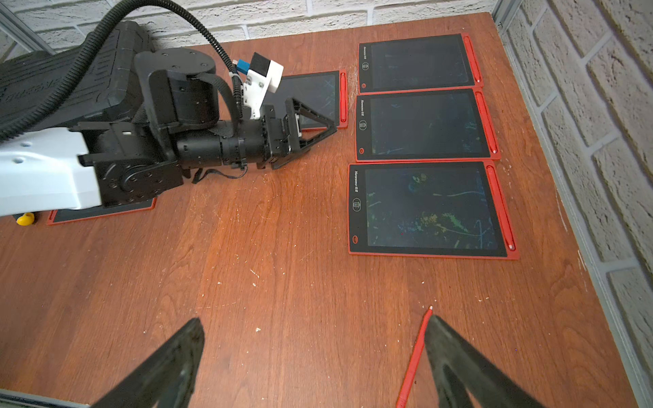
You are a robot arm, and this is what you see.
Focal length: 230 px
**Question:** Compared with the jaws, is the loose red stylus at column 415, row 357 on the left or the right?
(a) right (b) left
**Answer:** (a)

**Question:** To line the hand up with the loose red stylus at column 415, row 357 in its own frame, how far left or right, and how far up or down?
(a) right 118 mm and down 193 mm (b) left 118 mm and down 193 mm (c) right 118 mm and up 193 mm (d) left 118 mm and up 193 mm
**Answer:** (a)

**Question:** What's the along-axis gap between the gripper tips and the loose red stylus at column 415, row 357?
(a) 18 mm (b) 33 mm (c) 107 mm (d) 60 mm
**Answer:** (c)

